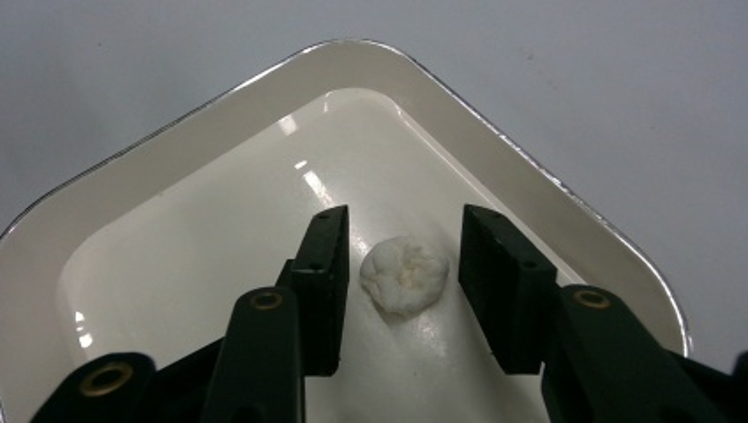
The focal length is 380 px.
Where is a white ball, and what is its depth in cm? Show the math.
Position in the image: (403, 267)
Endpoints: (375, 244), (433, 302)
Size in the image = √((433 - 375)² + (302 - 244)²) = 82 px
Actual size ≈ 2.3 cm
Depth = focal length · actual size / size in the image = 380 · 2.3 / 82 = 10.7 cm
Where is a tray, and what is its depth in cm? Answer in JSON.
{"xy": [136, 251], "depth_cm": 12.7}
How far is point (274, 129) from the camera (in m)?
0.146
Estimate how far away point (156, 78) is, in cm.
16.6
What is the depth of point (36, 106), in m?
0.163
